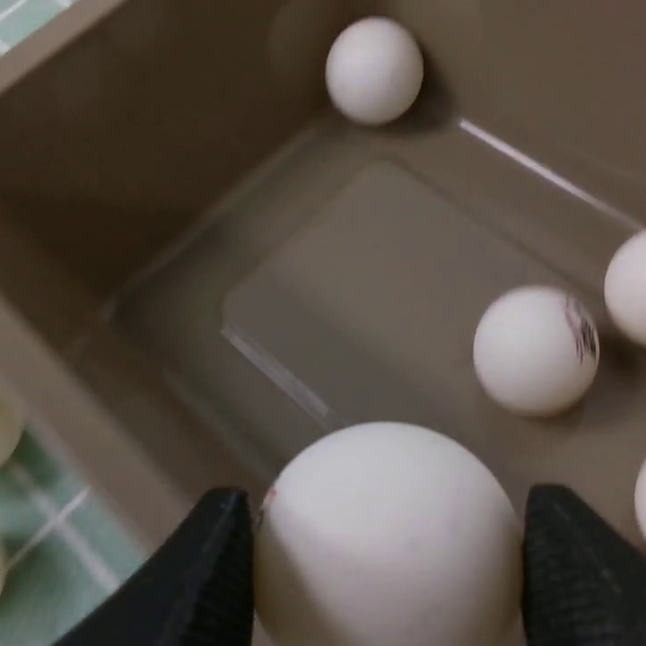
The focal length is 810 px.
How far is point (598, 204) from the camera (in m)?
0.331
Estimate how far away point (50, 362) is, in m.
0.206
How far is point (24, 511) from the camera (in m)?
0.285
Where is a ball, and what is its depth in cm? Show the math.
Location: (388, 544)
Opposite edges: (257, 533), (520, 533)
Span in pixels = 520 − 257 = 263 px
Actual span ≈ 3.5 cm
Distance from the camera = focal length × actual span ÷ span in pixels = 810 × 3.5 ÷ 263 = 10.8 cm
